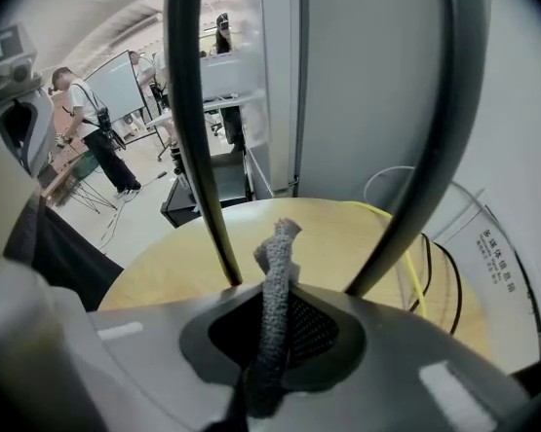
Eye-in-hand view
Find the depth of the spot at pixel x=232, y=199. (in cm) 59.2 centimeters
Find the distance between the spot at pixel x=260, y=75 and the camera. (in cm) 15.8 centimeters
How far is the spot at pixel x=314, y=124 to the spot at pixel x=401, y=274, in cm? 25.8 centimeters
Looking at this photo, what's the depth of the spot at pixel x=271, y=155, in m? 0.236 meters
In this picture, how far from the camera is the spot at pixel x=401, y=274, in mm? 142 millimeters
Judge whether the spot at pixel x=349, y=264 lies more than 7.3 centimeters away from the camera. Yes
